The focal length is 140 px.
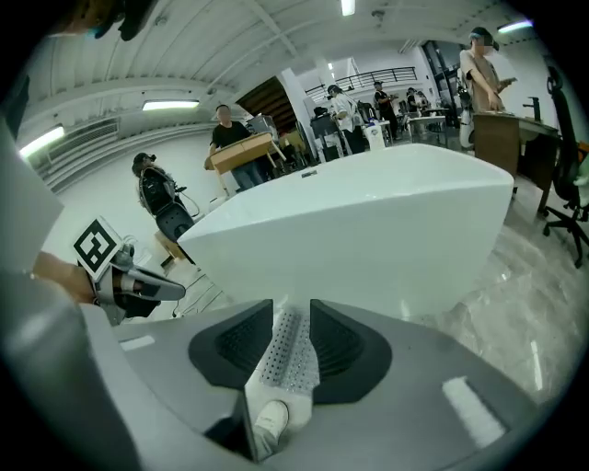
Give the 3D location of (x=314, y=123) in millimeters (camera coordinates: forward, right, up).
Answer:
(2526, 405, 2345)

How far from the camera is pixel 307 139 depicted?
2724 millimetres

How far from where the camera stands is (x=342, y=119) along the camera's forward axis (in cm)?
166.2

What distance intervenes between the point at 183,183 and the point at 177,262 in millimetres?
1872

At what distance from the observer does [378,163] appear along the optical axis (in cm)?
68.3

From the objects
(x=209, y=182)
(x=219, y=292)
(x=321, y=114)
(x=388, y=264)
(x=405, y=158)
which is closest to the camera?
(x=388, y=264)

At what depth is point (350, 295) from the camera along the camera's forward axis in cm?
43.9

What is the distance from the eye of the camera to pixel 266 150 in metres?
1.803

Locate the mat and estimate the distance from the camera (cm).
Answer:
[287,354], 49.2 cm

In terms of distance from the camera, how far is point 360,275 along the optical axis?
366 millimetres

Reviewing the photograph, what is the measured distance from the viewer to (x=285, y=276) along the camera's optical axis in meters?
0.481

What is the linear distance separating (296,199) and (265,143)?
45.51 inches

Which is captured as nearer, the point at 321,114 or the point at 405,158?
the point at 405,158

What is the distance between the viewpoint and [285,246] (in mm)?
385

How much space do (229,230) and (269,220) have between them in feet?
0.550

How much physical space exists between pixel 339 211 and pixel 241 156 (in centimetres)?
178.5

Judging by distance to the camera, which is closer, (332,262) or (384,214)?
(384,214)

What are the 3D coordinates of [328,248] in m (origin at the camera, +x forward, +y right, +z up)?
(0.342, 0.082, -0.041)
